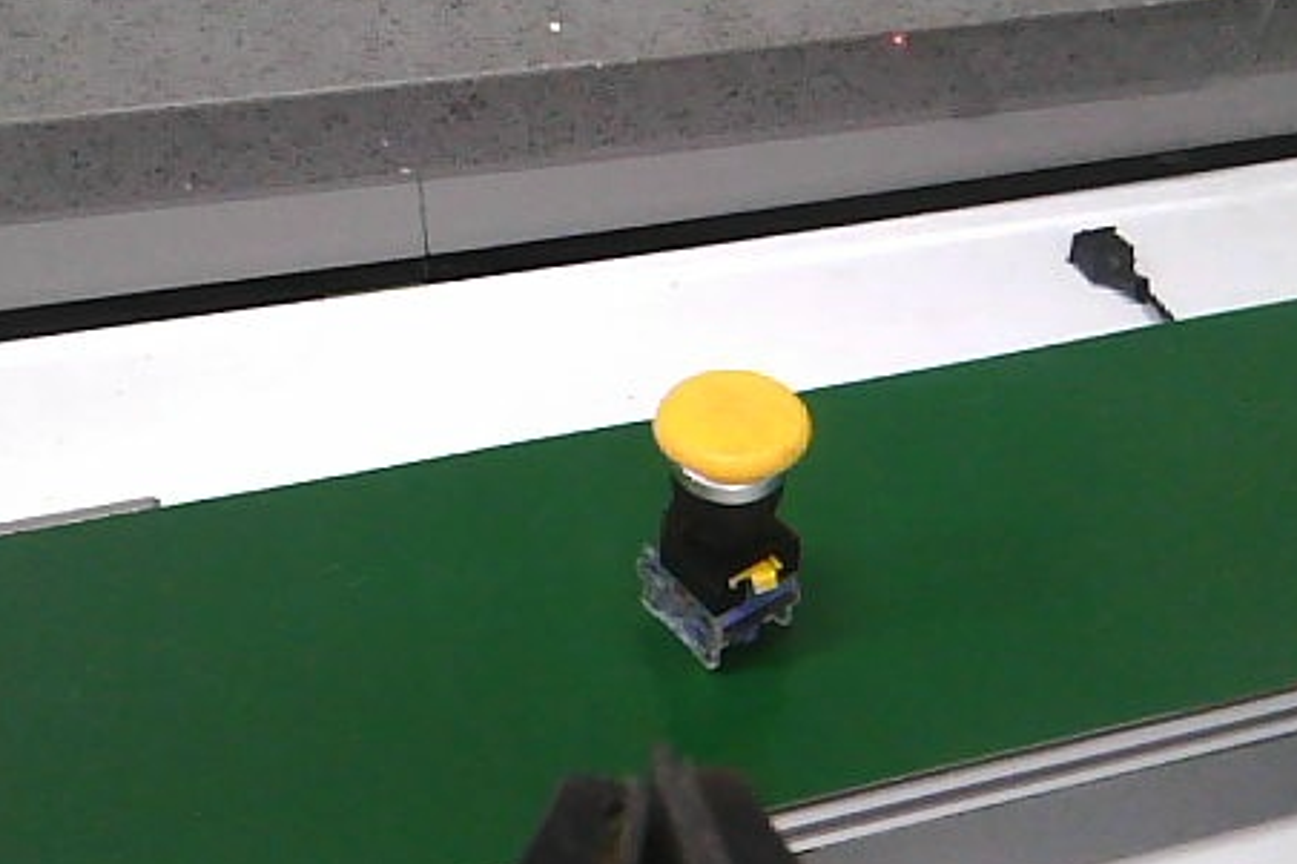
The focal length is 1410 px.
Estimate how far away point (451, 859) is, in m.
0.344
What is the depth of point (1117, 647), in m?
0.393
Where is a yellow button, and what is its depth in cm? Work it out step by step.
Position in the image: (730, 426)
Edges: (655, 427), (810, 427)
Span in the image = 810 - 655 = 155 px
True span ~ 3.7 cm
Depth = focal length * true span / span in the image = 1410 * 3.7 / 155 = 33.7 cm
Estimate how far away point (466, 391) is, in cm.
56.8
